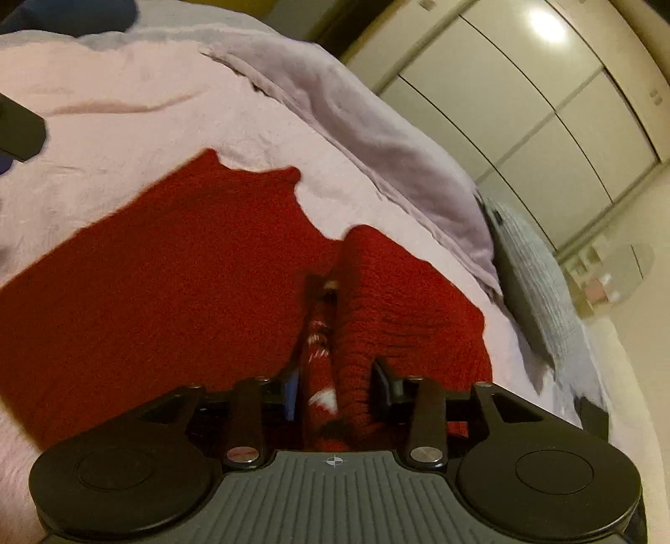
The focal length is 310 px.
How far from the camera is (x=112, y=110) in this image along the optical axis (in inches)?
8.57

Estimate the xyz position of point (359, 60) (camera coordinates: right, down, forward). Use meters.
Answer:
(0.164, -1.413, 1.539)

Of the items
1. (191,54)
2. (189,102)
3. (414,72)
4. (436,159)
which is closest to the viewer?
(189,102)

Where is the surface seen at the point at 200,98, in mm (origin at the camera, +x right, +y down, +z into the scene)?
(-176, -256, 331)

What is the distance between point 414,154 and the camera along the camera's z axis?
0.53 metres

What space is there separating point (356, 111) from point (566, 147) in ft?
6.08

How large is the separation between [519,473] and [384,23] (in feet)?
6.94

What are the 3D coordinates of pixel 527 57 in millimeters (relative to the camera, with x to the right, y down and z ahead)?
(1197, -1437, 1229)

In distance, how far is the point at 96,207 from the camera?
0.468 ft

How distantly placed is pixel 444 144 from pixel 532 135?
1.984ft

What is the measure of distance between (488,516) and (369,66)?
81.83 inches

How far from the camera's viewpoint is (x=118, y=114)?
8.60 inches

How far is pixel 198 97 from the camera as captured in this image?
328 millimetres

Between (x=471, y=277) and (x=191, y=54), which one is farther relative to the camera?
(x=471, y=277)

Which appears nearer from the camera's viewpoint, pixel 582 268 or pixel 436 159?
pixel 436 159

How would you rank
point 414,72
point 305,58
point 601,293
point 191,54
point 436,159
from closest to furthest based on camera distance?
point 191,54 < point 305,58 < point 436,159 < point 601,293 < point 414,72

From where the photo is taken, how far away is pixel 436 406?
0.08 m

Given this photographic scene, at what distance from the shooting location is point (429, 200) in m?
0.55

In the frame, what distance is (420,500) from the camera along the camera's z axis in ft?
0.15

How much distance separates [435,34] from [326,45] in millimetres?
1385

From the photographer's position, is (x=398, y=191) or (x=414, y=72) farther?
(x=414, y=72)

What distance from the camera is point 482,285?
1.878ft

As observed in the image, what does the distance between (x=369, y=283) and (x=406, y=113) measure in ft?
6.30
